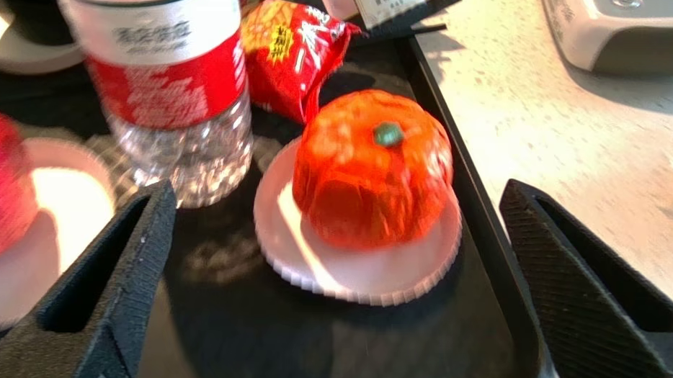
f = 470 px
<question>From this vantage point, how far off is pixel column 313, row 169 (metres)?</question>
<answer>0.207</answer>
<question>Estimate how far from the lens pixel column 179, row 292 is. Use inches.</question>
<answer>8.5</answer>
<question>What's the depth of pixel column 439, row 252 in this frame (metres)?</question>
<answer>0.230</answer>
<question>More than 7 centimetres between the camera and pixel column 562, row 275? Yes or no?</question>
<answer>Yes</answer>
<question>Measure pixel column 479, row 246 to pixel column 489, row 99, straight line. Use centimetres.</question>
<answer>11.8</answer>
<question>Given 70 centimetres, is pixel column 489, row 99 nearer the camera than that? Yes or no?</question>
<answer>Yes</answer>
